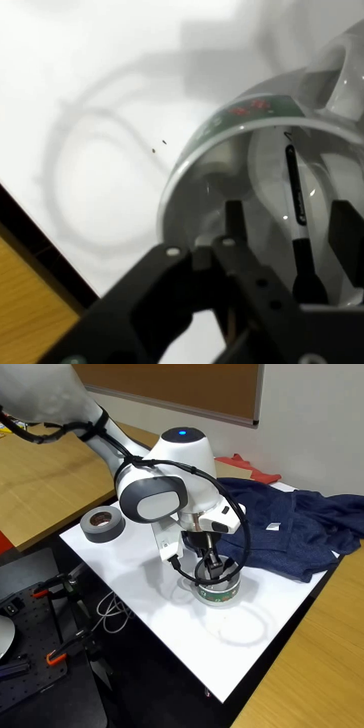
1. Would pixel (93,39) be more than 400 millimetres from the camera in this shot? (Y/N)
N.
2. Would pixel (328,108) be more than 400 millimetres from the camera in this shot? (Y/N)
N.
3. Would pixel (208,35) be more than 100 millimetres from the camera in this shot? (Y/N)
Y.
